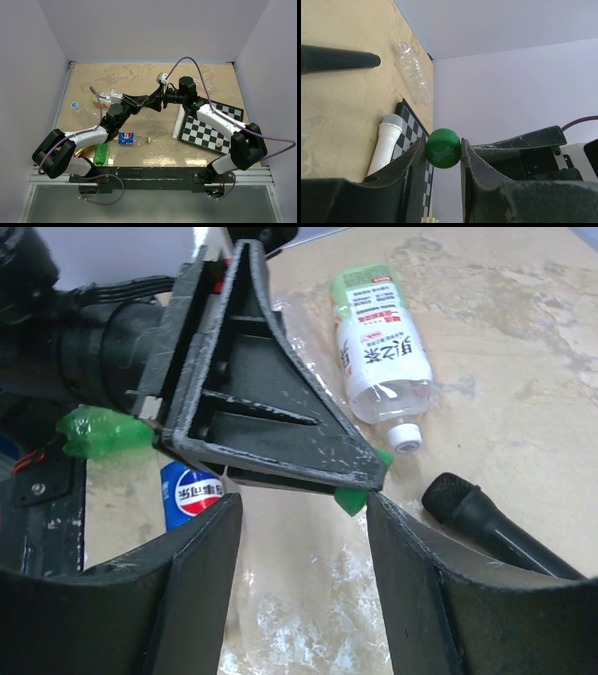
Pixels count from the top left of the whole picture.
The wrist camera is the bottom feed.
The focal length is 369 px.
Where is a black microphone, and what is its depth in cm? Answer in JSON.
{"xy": [496, 525], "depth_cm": 29.9}
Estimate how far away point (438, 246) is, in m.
0.526
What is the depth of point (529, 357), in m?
0.414
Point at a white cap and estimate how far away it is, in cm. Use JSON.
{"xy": [409, 437], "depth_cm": 33.3}
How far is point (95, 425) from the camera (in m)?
0.414
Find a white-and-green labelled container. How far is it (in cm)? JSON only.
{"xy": [383, 359], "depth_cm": 35.4}
